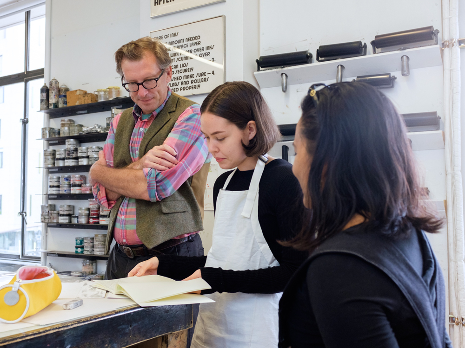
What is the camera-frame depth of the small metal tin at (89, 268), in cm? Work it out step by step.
Opposite edges: (88, 259), (88, 275)
Actual size across the line of sight ≈ 13.8 cm
Apparent size = 275 - 259 = 16 px
Focal length ≈ 380 px
Distance = focal length · actual size / apparent size = 380 · 13.8 / 16 = 327.8 cm
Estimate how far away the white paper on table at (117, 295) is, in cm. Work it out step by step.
Opposite edges: (106, 294), (129, 298)
Actual size across the line of sight ≈ 6.0 cm
Apparent size = √((129 - 106)² + (298 - 294)²) = 23 px
Distance = focal length · actual size / apparent size = 380 · 6.0 / 23 = 99.1 cm
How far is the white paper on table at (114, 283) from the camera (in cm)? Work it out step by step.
Opposite edges: (96, 287), (173, 280)
Actual size across the line of sight ≈ 22.1 cm
Apparent size = √((173 - 96)² + (287 - 280)²) = 77 px
Distance = focal length · actual size / apparent size = 380 · 22.1 / 77 = 109.1 cm
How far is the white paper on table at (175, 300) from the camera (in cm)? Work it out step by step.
Opposite edges: (137, 303), (210, 298)
Actual size across the line of sight ≈ 18.4 cm
Apparent size = √((210 - 137)² + (303 - 298)²) = 73 px
Distance = focal length · actual size / apparent size = 380 · 18.4 / 73 = 95.8 cm
